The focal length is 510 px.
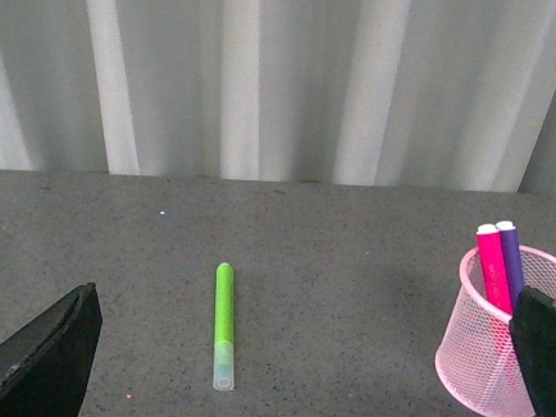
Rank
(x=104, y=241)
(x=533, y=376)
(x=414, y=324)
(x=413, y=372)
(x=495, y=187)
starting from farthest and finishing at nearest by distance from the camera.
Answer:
1. (x=495, y=187)
2. (x=104, y=241)
3. (x=414, y=324)
4. (x=413, y=372)
5. (x=533, y=376)

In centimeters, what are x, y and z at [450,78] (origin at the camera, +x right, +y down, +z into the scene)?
(20.9, -15.8, 62.6)

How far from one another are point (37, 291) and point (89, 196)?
0.543ft

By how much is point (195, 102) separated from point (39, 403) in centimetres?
59.1

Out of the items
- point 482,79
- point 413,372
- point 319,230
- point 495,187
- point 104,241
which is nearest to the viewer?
point 413,372

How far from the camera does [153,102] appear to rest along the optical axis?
60.5 cm

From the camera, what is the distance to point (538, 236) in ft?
1.959

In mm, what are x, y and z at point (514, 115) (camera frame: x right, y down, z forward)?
(277, -109, 608)

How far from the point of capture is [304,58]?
0.593 m

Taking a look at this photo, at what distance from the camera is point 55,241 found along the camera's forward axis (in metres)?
0.523

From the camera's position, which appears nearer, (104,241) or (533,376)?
(533,376)

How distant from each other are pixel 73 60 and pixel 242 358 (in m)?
0.418

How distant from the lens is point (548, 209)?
65.4cm

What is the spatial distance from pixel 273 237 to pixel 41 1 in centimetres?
37.4

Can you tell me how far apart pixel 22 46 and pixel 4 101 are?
0.226 ft

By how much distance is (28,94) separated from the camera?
60.4 cm

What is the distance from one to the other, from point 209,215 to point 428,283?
247 millimetres

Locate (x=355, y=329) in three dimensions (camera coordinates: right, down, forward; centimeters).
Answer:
(6.7, 10.5, 45.0)

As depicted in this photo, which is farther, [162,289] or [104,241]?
[104,241]

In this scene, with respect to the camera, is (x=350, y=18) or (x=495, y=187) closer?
(x=350, y=18)

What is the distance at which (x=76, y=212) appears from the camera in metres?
0.568

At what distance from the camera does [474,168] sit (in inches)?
26.26

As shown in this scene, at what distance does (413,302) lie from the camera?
0.485m
